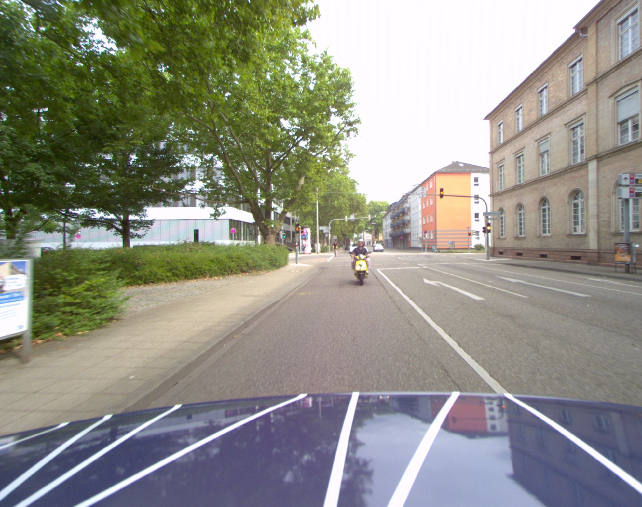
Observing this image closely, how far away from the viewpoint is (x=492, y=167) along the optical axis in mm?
26210

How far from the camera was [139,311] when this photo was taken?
7.96m

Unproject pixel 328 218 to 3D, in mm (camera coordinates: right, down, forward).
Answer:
(1701, -6108, 50676)

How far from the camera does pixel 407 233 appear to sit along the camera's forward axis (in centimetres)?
6589

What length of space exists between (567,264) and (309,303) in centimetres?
1739

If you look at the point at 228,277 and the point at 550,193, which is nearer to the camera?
the point at 228,277

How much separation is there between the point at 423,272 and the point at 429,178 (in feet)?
119

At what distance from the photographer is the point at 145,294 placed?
10.6 meters

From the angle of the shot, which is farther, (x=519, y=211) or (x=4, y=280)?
(x=519, y=211)

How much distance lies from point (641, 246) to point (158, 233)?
5030 cm

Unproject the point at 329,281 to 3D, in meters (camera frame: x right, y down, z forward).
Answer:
(0.49, 1.24, 13.29)

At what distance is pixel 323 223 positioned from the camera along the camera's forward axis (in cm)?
5819

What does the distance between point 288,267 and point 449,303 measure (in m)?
13.7

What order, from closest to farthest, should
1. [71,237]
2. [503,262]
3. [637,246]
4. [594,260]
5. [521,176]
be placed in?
1. [71,237]
2. [637,246]
3. [594,260]
4. [503,262]
5. [521,176]

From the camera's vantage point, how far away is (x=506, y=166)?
23.8 metres

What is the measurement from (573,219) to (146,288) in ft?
74.3

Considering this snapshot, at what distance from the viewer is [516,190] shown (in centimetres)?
2228

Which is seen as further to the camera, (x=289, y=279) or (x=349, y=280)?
(x=289, y=279)

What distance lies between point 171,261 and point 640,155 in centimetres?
2125

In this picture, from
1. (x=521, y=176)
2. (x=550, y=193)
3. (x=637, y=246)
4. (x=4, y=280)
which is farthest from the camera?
(x=521, y=176)

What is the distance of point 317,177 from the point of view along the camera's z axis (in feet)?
64.4

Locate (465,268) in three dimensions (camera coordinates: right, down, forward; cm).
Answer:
(861, 88, 1654)

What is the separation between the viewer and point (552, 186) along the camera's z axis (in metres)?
18.0
